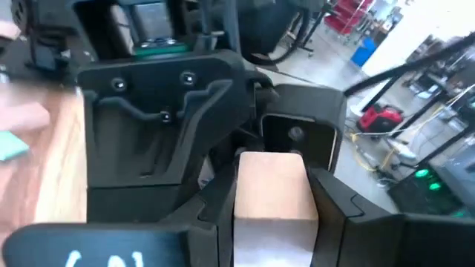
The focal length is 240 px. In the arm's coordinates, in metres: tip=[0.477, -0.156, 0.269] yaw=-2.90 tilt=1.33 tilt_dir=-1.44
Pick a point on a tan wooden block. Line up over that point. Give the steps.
Tan wooden block: pixel (271, 188)
Going straight down, the gripper lands at: (264, 176)
Error right in the image ≈ -0.002 m
Error up in the image ≈ -0.014 m
Image right, in the arm's axes = (cos(yaw), sin(yaw)) = (cos(-2.90), sin(-2.90)) = (-0.971, -0.239)
Image up, in the arm's axes = (-sin(yaw), cos(yaw)) = (0.239, -0.971)
Move = error right · image right + error up · image up = -0.002 · (-0.971, -0.239) + (-0.014) · (0.239, -0.971) = (-0.001, 0.014) m
Target = tip + move = (0.477, -0.156) + (-0.001, 0.014) = (0.476, -0.142) m
Distance to move = √((-0.001)² + 0.014²) = 0.014 m
Lined up to begin with (within 0.02 m)? 0.014 < 0.02, so yes
